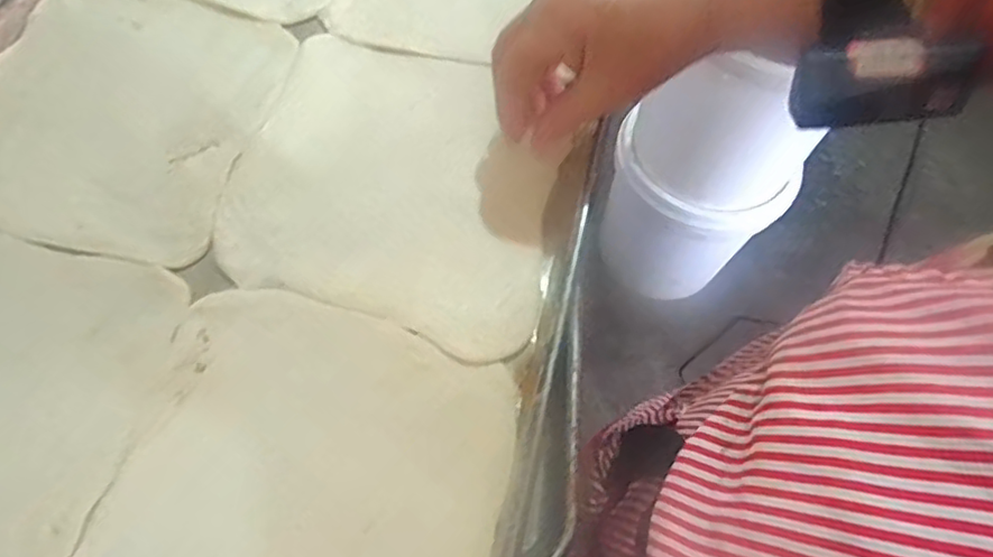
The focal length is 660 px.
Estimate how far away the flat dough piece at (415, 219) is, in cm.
39.2
